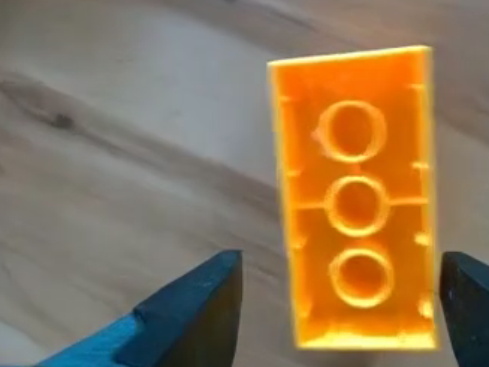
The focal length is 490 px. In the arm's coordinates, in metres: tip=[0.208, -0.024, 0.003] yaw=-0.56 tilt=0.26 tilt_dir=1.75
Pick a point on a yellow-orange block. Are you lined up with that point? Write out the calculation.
Yellow-orange block: at (356, 201)
Spot straight below the gripper: (350, 275)
Gap right in the picture ≈ 0.001 m
Gap up in the picture ≈ 0.017 m
Picture right, in the arm's axes = (cos(yaw), sin(yaw)) = (cos(-0.56), sin(-0.56)) = (0.847, -0.531)
Picture up, in the arm's axes = (-sin(yaw), cos(yaw)) = (0.531, 0.847)
Move = gap right × picture right + gap up × picture up = 0.001 × (0.847, -0.531) + 0.017 × (0.531, 0.847) = (0.010, 0.014) m
Goal = tip + move = (0.208, -0.024) + (0.010, 0.014) = (0.218, -0.010) m
Distance to move = √(0.010² + 0.014²) = 0.017 m
Lined up (within 0.02 m)? 0.017 < 0.02, so yes
